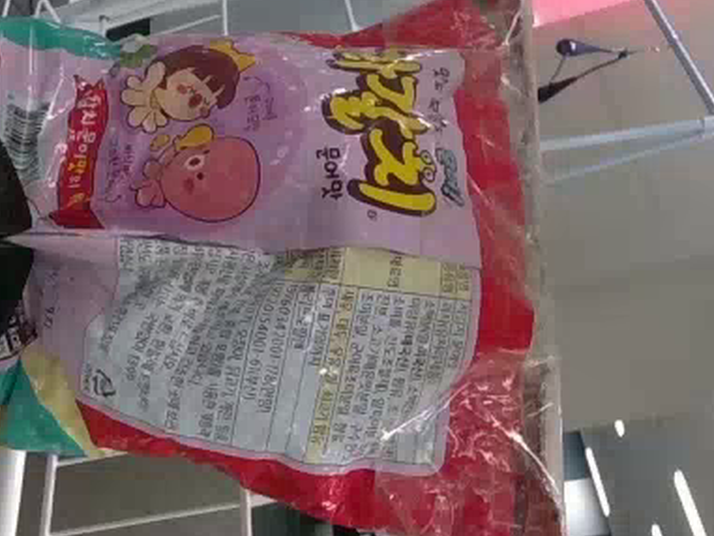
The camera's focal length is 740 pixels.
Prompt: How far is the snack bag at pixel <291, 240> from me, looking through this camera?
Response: 16.9 cm

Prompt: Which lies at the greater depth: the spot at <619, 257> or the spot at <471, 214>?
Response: the spot at <619, 257>

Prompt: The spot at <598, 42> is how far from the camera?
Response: 163.1 cm

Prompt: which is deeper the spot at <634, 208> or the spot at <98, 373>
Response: the spot at <634, 208>

